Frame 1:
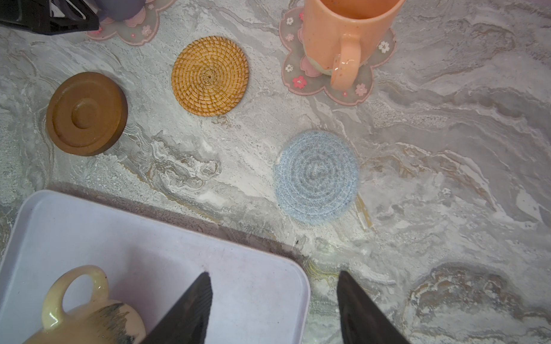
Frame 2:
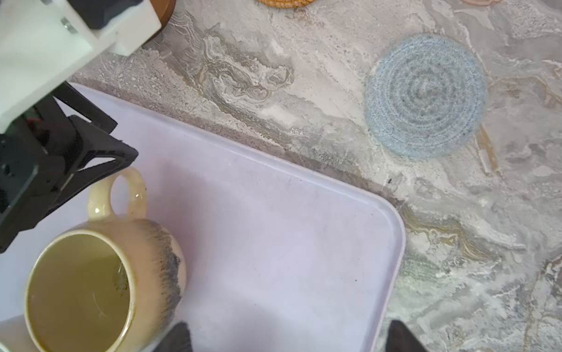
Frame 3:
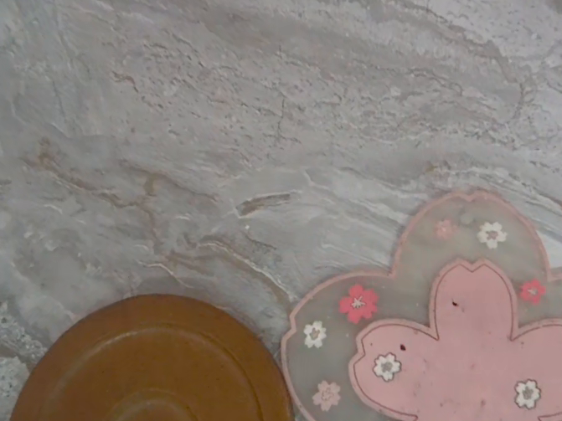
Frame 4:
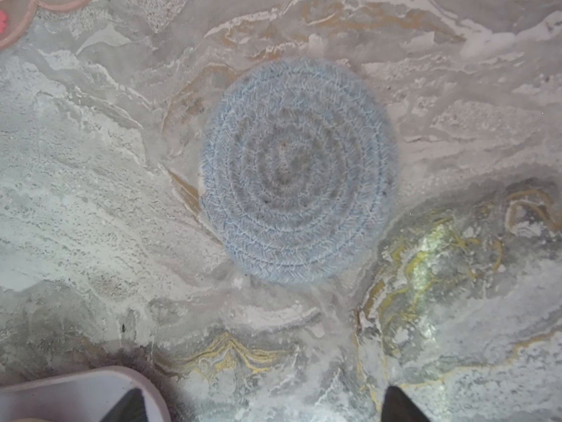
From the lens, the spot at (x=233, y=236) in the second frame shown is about two hundred ninety-six millimetres away.
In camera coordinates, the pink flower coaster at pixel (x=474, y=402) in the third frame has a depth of two hundred fourteen millimetres.
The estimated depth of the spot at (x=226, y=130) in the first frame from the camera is two hundred sixty-seven millimetres.
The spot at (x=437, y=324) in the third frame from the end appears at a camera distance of two hundred sixty-eight millimetres.
